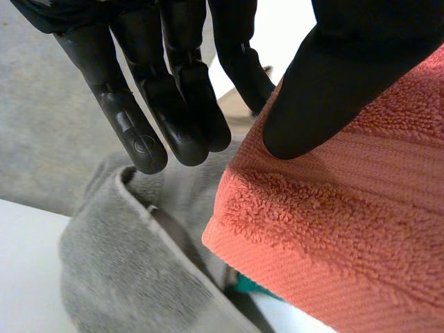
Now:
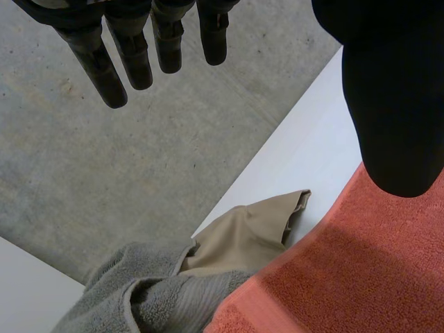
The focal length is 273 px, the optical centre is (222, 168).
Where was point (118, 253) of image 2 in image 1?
[99, 167]
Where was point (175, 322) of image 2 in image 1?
[167, 192]
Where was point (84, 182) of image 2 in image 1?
[44, 121]
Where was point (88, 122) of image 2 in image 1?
[23, 54]
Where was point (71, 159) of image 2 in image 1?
[20, 100]
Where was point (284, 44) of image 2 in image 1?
out of view
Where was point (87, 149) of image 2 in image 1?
[34, 85]
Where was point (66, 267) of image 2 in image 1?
[57, 208]
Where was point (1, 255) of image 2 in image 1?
out of view
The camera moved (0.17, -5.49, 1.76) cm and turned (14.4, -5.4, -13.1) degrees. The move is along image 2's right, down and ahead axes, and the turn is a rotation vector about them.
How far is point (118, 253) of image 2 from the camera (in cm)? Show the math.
Same point in image 1: (99, 167)
Lens distortion: small
Corrected for the turn = (99, 167) rotated by (-14.4, 5.4, 13.1) degrees = (122, 210)
Disparity in y = 210 − 253 = -43 px
Pixels from centre = 210 − 168 = 42 px
Depth = (focal length × move down − pixels from centre × move ahead) ÷ disparity = (273 × (-5.49) − 42 × 1.76) ÷ (-43) = (-1498.77 − 73.92) ÷ (-43) = -1572.69 ÷ (-43) = 36.6 cm
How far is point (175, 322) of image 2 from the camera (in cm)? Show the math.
Same point in image 1: (167, 192)
Lens distortion: small
Corrected for the turn = (167, 192) rotated by (-14.4, 5.4, 13.1) degrees = (179, 252)
Disparity in y = 252 − 322 = -70 px
Pixels from centre = 252 − 168 = 84 px
Depth = (focal length × move down − pixels from centre × move ahead) ÷ disparity = (273 × (-5.49) − 84 × 1.76) ÷ (-70) = (-1498.77 − 147.84) ÷ (-70) = -1646.61 ÷ (-70) = 23.5 cm
